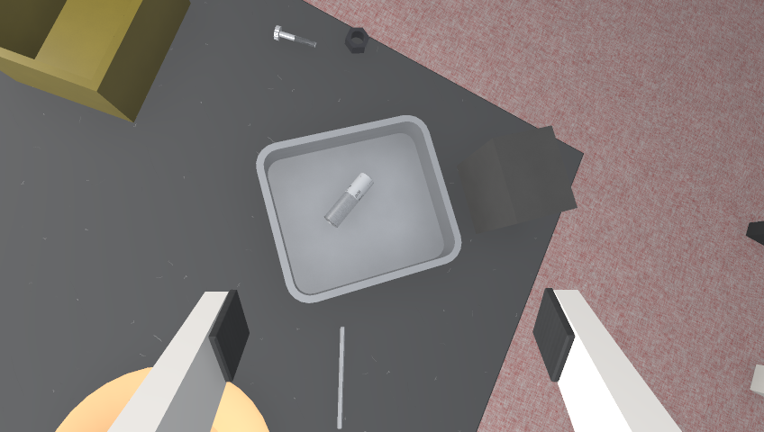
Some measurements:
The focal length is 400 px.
Lining my fingers up with pixel 511,163 takes a sideways move of 9.1 centimetres to the right.
Along the tool axis, the battery sits beyond the tool tip by 20.7 centimetres.
Of the nut and the driver bit, the one with less distance to the fingertips is the driver bit.
Along the gripper's pointing direction, the bolt lies ahead of the fingertips by 30.5 centimetres.
To center on the bolt, the arm must translate left.
The tray @ 377,223 lies roughly 24.0 centimetres from the fingertips.
